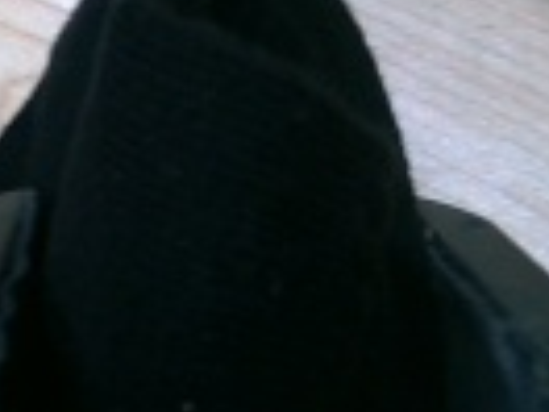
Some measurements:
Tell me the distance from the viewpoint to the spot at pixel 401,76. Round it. 13 centimeters
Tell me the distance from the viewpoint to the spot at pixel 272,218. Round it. 7 centimeters
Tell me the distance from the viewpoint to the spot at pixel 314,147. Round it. 7 centimeters
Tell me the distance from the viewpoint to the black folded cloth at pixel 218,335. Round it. 7 centimeters
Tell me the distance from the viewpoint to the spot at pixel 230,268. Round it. 7 centimeters
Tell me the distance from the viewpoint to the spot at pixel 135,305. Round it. 7 centimeters
